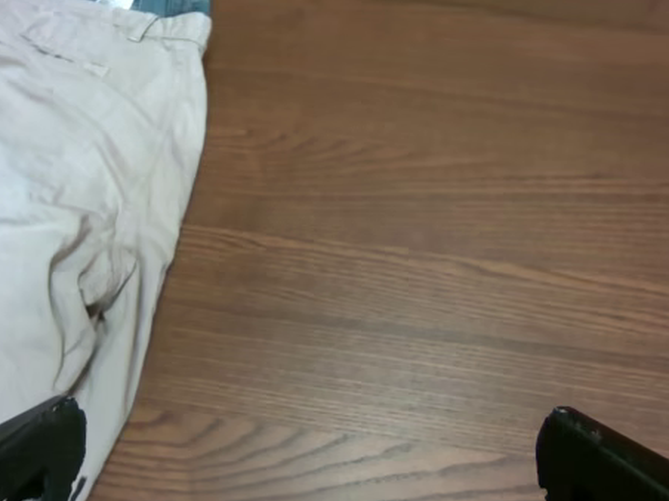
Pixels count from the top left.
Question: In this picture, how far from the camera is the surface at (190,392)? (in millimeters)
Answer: 354 mm

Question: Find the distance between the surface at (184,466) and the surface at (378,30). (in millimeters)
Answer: 513 mm

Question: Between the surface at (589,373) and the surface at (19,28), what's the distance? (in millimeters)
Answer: 599 mm

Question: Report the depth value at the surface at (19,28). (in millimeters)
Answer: 449 mm

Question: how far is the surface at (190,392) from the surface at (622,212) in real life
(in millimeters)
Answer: 430 mm

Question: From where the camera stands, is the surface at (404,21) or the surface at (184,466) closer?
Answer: the surface at (184,466)

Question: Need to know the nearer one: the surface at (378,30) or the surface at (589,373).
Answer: the surface at (589,373)

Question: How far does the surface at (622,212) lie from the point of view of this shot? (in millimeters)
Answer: 476 mm

